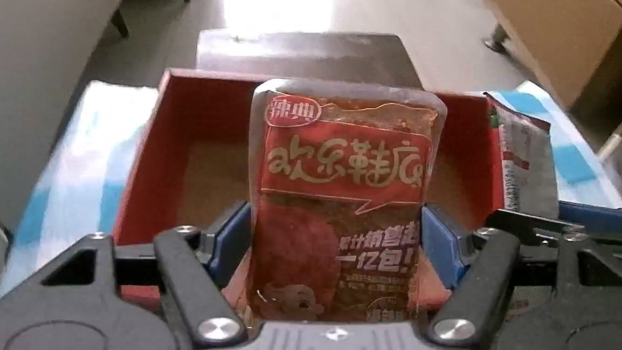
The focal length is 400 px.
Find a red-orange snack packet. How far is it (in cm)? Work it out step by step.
Position in the image: (339, 156)
Endpoints: (251, 196), (419, 209)
Apparent size = sqrt((419 - 251)**2 + (209 - 196)**2) = 169 px
True size ~ 6.0 cm
Distance = focal length * true size / apparent size = 400 * 6.0 / 169 = 14.2 cm
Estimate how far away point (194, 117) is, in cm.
32.2
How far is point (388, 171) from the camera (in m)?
0.141
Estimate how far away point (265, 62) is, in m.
0.472
